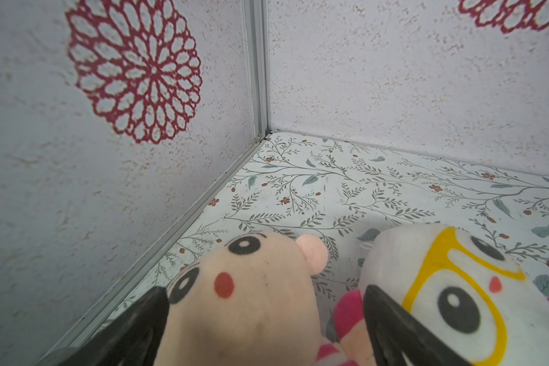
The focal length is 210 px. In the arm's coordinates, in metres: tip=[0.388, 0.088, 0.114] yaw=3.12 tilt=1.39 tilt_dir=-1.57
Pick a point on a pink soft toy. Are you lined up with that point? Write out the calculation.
Pink soft toy: pixel (244, 323)
Where the gripper would land, going straight down: (273, 314)
Gap right in the picture ≈ -0.014 m
Gap up in the picture ≈ -0.004 m
Picture right, in the arm's axes = (cos(yaw), sin(yaw)) = (cos(3.12), sin(3.12)) = (-1.000, 0.022)
Picture up, in the arm's axes = (-sin(yaw), cos(yaw)) = (-0.022, -1.000)
Move = gap right × picture right + gap up × picture up = -0.014 × (-1.000, 0.022) + (-0.004) × (-0.022, -1.000) = (0.014, 0.004) m
Target = tip + move = (0.388, 0.088) + (0.014, 0.004) = (0.402, 0.092) m
Distance to move = √(0.014² + 0.004²) = 0.015 m
Lined up (within 0.02 m)? 0.015 < 0.02, so yes
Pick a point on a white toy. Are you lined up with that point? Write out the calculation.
White toy: pixel (453, 300)
Where the gripper would land, going straight down: (273, 314)
Gap right in the picture ≈ 0.099 m
Gap up in the picture ≈ 0.007 m
Picture right, in the arm's axes = (cos(yaw), sin(yaw)) = (cos(3.12), sin(3.12)) = (-1.000, 0.022)
Picture up, in the arm's axes = (-sin(yaw), cos(yaw)) = (-0.022, -1.000)
Move = gap right × picture right + gap up × picture up = 0.099 × (-1.000, 0.022) + 0.007 × (-0.022, -1.000) = (-0.099, -0.005) m
Target = tip + move = (0.388, 0.088) + (-0.099, -0.005) = (0.289, 0.083) m
Distance to move = √((-0.099)² + (-0.005)²) = 0.099 m
Lined up (within 0.02 m)? 0.099 ≥ 0.02, so no
